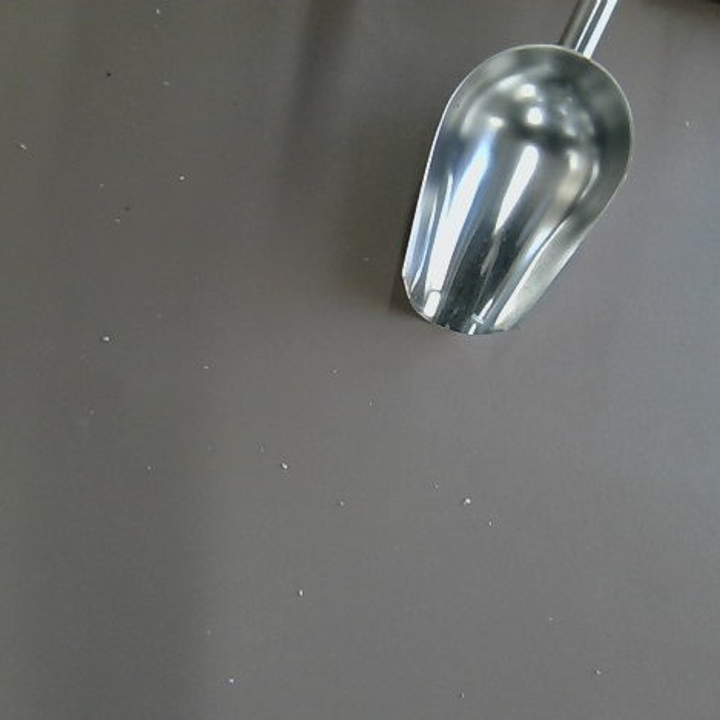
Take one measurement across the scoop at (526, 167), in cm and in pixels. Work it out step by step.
True size ≈ 14.6 cm
Edges: (484, 332), (559, 42)
Size in the image = √((559 - 484)² + (332 - 42)²) = 300 px
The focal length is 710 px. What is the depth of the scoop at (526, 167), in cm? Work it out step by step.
Depth = focal length · true size / size in the image = 710 · 14.6 / 300 = 34.6 cm
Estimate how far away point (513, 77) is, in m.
0.355
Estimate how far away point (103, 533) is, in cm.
38.0
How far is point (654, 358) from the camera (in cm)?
39.7
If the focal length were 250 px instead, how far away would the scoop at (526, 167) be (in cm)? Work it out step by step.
Depth = focal length · true size / size in the image = 250 · 14.6 / 300 = 12.2 cm
